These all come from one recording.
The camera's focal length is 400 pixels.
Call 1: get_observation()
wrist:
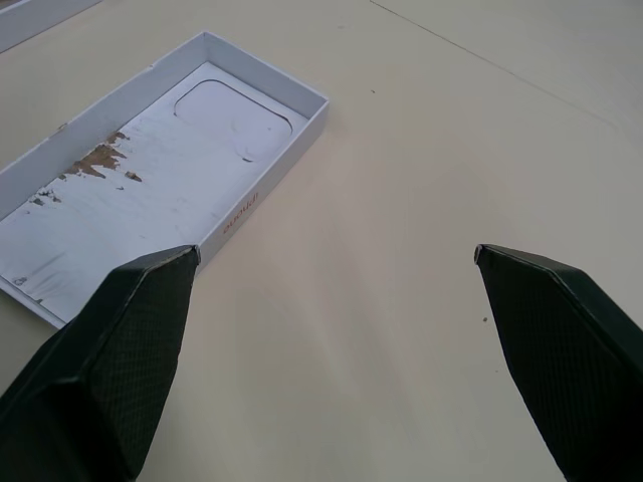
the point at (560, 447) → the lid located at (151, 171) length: 0.222 m
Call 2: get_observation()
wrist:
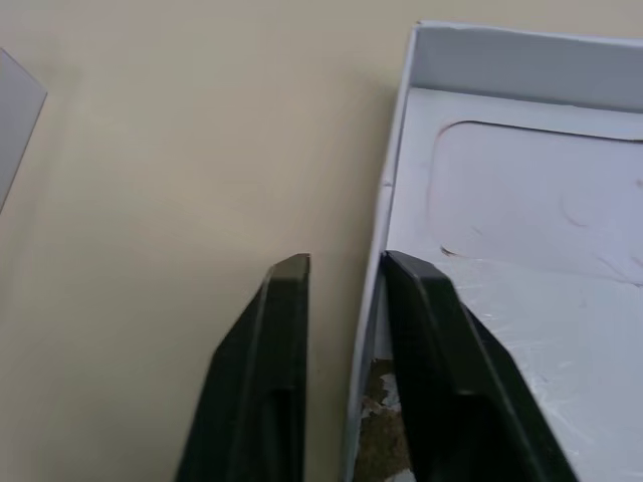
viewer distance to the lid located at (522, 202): 0.114 m
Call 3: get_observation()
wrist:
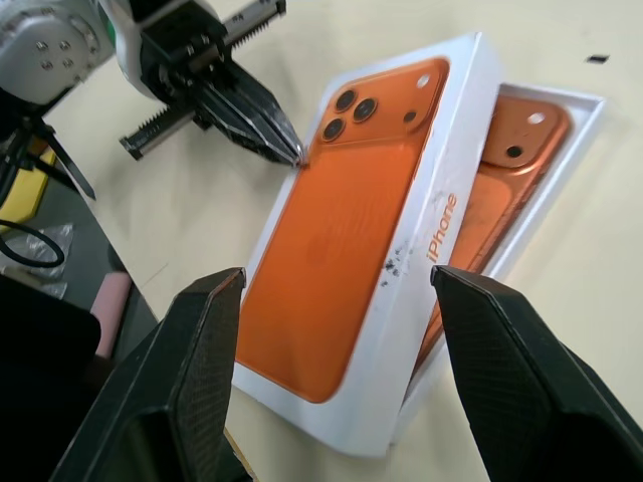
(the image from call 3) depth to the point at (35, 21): 0.216 m
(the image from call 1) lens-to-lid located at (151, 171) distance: 0.225 m
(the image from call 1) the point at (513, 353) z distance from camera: 0.084 m
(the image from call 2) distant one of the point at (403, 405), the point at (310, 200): the point at (310, 200)
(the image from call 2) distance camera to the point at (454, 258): 0.108 m
